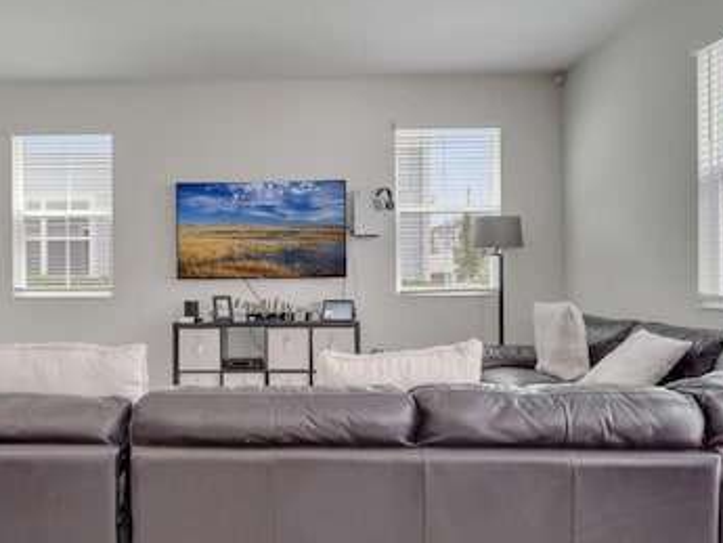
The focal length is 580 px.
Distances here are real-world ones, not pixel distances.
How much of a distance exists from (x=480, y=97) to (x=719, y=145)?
2180mm

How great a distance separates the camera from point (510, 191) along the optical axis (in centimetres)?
529

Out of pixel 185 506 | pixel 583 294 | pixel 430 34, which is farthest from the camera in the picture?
pixel 583 294

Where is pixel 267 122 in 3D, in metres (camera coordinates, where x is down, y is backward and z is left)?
(-1.30, -5.04, 0.85)

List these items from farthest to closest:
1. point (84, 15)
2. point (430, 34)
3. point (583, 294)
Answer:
1. point (583, 294)
2. point (430, 34)
3. point (84, 15)

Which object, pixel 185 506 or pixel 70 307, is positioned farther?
pixel 70 307

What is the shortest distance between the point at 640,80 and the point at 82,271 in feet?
15.0

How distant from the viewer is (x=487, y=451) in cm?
154

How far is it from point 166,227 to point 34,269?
1287 mm

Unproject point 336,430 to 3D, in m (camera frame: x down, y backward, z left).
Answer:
(0.41, -1.50, 0.07)

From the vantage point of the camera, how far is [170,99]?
4963 mm

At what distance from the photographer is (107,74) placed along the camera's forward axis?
183 inches

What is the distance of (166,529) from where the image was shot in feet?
4.69

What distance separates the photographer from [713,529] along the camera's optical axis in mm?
1604

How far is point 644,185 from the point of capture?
4.08 meters

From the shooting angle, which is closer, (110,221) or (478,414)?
(478,414)

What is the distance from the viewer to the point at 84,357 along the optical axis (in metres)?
1.69

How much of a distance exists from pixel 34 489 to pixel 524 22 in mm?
3988

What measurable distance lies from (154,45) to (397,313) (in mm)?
2919

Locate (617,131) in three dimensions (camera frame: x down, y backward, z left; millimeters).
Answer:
(-996, -4421, -1764)

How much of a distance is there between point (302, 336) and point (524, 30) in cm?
275

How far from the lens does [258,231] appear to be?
5.00m

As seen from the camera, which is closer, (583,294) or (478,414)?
(478,414)
